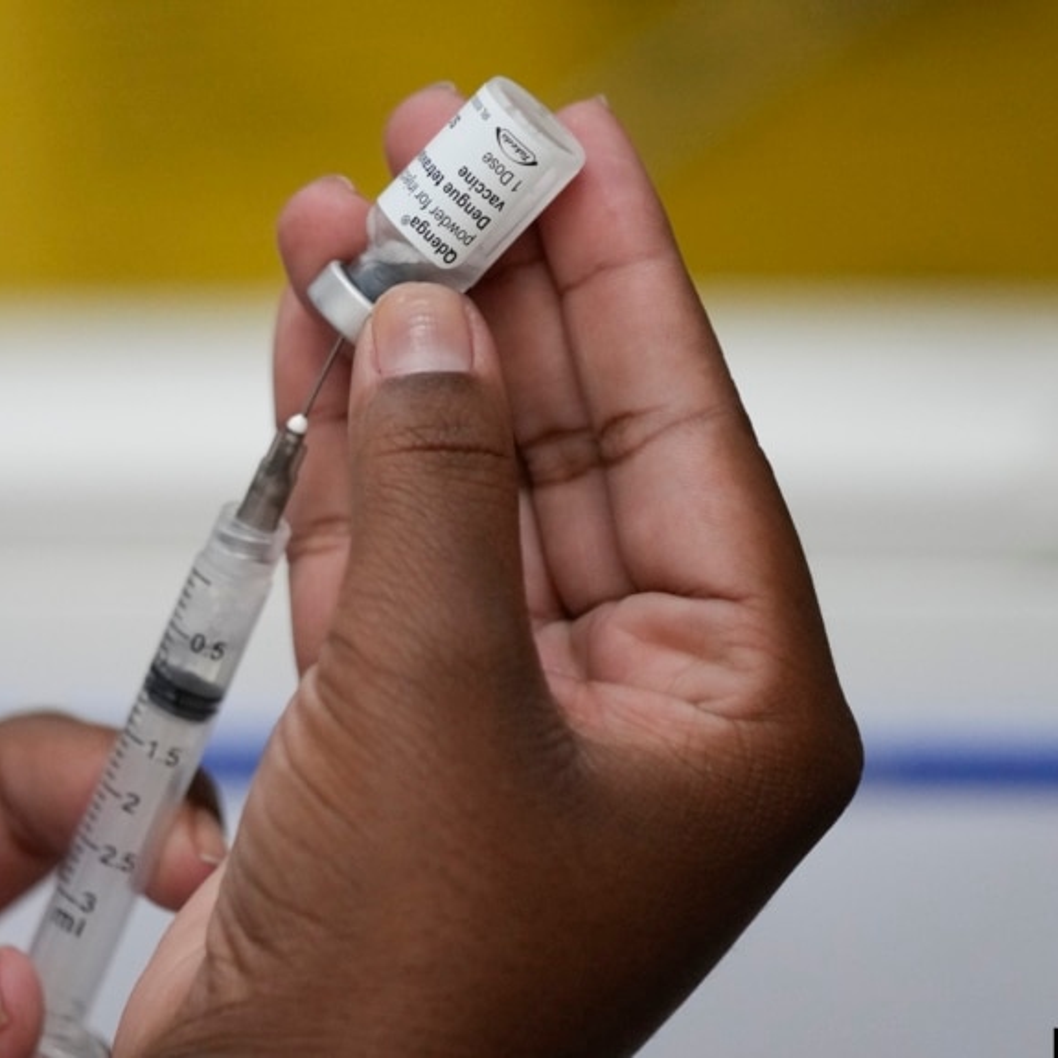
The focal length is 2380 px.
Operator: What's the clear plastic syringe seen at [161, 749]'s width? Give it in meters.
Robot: 0.009 m
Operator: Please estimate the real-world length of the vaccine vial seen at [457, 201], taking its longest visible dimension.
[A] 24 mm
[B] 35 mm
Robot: B
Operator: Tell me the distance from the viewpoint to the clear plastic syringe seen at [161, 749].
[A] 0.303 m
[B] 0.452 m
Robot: A
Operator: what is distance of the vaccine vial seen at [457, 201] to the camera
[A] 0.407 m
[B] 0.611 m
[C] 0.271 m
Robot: C
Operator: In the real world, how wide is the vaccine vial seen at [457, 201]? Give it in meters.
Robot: 0.015 m
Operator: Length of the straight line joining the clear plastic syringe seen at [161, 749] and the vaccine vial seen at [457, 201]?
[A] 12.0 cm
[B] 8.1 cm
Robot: B
